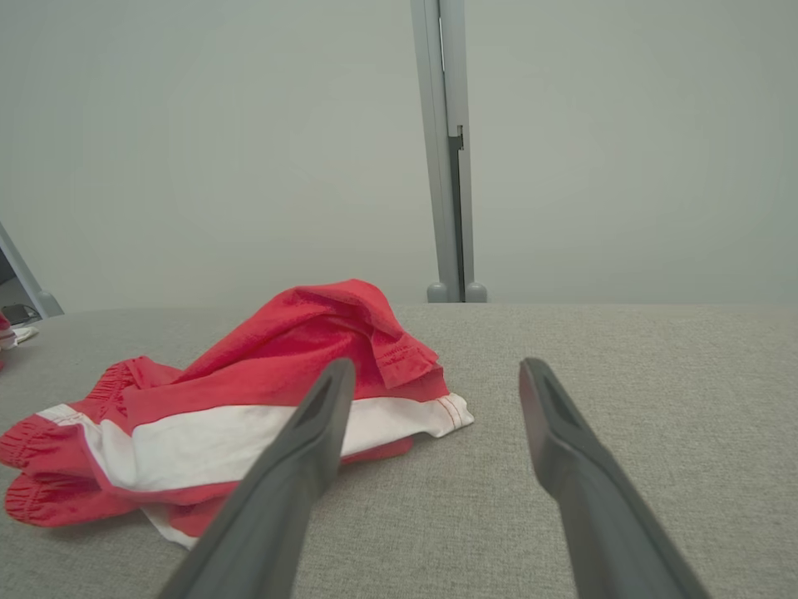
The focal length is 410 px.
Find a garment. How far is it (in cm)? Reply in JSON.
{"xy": [150, 448], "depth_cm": 19.7}
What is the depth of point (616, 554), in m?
0.062
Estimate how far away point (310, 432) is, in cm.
8.1
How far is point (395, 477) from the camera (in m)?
0.243
